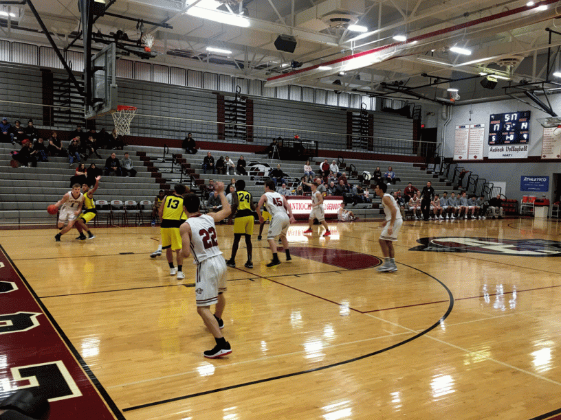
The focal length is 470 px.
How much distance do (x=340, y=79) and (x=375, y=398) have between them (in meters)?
22.9

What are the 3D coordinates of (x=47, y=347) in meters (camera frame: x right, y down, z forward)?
(-2.21, 1.31, 4.52)

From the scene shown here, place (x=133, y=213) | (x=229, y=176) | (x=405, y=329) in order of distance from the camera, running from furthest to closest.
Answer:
(x=229, y=176) > (x=133, y=213) > (x=405, y=329)

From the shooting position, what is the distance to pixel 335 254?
35.7ft

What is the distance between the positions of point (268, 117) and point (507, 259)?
18.9m

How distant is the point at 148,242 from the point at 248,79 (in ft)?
55.8

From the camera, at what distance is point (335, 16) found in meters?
13.8

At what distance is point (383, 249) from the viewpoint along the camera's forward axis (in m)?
8.89

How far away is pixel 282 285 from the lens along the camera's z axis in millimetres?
7626

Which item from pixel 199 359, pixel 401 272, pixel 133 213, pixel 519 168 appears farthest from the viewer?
pixel 519 168

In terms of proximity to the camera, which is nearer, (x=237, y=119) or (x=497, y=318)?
(x=497, y=318)

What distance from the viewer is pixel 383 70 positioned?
2180 centimetres

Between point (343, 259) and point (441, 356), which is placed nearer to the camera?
point (441, 356)

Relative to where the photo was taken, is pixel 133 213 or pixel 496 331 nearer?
pixel 496 331

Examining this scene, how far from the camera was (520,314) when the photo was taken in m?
6.09

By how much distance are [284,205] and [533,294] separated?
4586 millimetres

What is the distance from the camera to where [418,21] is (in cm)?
1738

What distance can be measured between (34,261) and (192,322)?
4.96 m

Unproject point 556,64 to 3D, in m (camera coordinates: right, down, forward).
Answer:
(13.93, -7.37, 23.67)

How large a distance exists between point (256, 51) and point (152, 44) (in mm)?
4790

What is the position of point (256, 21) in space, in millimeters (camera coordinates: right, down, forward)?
(-748, -5812, 14673)

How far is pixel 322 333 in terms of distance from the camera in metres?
5.18

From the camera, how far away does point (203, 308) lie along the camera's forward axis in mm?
4481
